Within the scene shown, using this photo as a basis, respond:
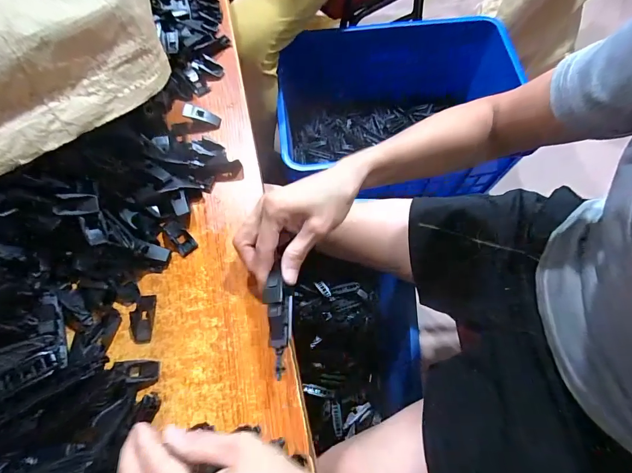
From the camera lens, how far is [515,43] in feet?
3.196

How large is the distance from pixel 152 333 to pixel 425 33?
0.975 meters

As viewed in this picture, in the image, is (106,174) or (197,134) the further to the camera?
(197,134)

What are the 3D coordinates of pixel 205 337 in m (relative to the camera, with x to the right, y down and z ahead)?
(-0.102, 0.093, 0.319)

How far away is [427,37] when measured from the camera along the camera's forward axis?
0.928m

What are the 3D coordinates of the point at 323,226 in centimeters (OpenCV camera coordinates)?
(0.6, -0.8, 29.1)

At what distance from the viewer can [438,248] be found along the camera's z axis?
50.4 cm

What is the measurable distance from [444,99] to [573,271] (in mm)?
855

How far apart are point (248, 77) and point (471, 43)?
0.656m

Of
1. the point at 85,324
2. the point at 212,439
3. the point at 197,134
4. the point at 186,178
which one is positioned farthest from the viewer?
the point at 197,134

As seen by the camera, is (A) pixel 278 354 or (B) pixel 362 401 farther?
(B) pixel 362 401

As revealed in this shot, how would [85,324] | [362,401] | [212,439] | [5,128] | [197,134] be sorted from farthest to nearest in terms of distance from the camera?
[362,401] → [197,134] → [85,324] → [5,128] → [212,439]

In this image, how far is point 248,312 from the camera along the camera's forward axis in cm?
32.8

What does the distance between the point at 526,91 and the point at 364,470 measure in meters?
0.452

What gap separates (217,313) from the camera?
327 millimetres

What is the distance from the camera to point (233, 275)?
34.1 centimetres

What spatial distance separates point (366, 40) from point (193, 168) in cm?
75.1

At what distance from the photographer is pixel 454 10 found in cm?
142.1

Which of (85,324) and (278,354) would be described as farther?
(85,324)

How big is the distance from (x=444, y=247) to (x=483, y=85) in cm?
77.8

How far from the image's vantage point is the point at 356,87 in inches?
39.61

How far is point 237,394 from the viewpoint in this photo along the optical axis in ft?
0.984

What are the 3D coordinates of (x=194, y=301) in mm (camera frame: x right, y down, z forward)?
(-117, 62, 332)
